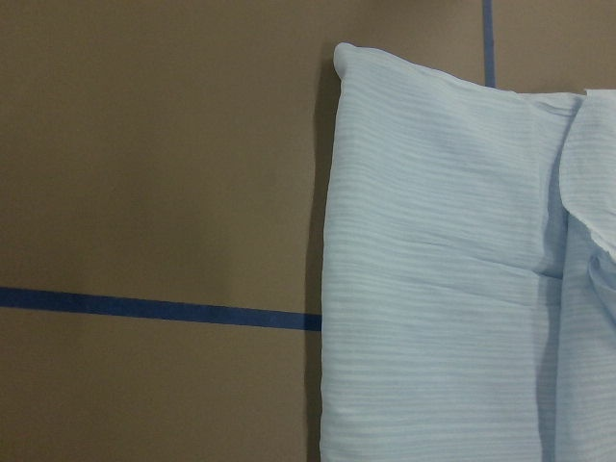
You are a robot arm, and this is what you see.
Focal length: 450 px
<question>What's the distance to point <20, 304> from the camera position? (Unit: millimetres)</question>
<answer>Close to 226 mm.</answer>
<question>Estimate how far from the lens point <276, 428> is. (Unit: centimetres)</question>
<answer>Looks like 25.0 cm.</answer>
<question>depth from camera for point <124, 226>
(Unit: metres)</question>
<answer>Approximately 0.249 m.</answer>
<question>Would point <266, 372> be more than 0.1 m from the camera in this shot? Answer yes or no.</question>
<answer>Yes</answer>
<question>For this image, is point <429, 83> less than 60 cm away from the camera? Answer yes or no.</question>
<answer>Yes</answer>
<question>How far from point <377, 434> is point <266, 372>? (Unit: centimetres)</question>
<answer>Around 7.3 cm, point to point.</answer>
